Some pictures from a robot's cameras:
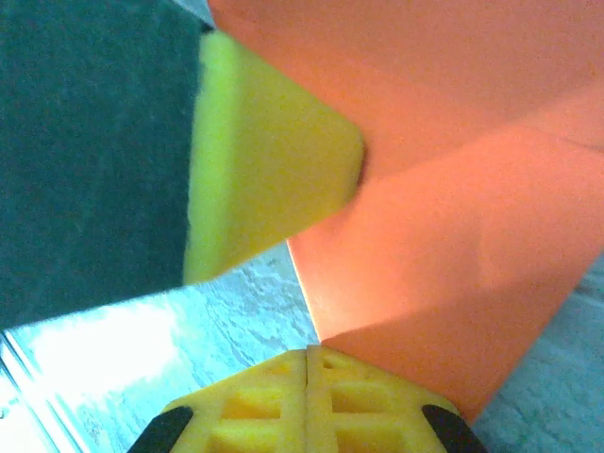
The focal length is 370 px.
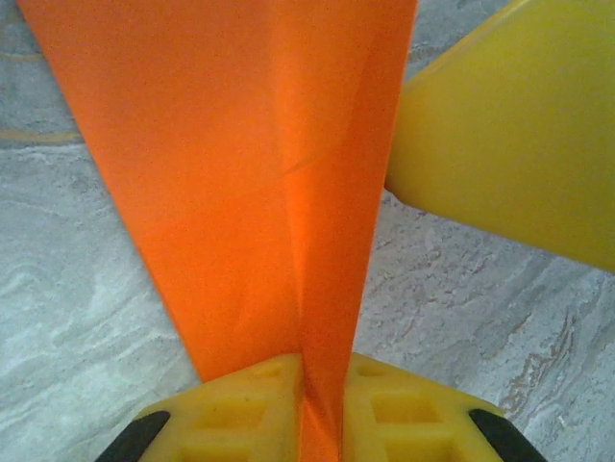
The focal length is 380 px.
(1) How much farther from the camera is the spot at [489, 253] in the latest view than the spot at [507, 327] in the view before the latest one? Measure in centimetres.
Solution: 6.2 cm
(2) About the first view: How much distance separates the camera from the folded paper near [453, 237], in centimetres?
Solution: 6.9 cm
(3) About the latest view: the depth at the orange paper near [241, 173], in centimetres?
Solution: 8.8 cm
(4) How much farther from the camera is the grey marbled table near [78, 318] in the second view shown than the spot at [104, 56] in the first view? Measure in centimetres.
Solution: 3.3 cm
